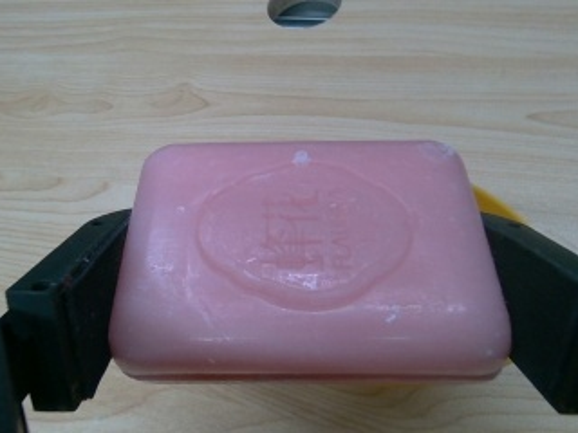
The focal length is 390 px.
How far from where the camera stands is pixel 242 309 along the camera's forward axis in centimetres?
7.1

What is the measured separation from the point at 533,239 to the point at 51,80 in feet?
0.995

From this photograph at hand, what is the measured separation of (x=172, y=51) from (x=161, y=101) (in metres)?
0.044

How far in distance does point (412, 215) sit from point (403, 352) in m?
0.027

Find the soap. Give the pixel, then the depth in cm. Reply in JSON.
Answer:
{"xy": [307, 262], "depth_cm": 7.5}

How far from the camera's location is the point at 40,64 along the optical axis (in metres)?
0.276

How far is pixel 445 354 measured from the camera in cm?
7.0

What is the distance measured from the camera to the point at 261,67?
0.792 feet

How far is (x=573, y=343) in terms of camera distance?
6.7cm

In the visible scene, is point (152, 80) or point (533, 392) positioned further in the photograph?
point (152, 80)

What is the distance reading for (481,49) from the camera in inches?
8.76

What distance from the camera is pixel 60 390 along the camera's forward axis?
0.063m

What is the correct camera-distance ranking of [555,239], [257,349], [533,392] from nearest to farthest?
[257,349] → [533,392] → [555,239]

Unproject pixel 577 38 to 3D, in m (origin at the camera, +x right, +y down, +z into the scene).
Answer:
(0.153, -0.095, 0.216)

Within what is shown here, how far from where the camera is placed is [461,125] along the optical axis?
0.668 ft

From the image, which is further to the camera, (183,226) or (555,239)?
(555,239)

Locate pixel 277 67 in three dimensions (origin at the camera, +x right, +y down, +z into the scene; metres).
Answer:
(-0.007, -0.091, 0.239)

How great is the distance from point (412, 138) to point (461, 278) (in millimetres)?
144
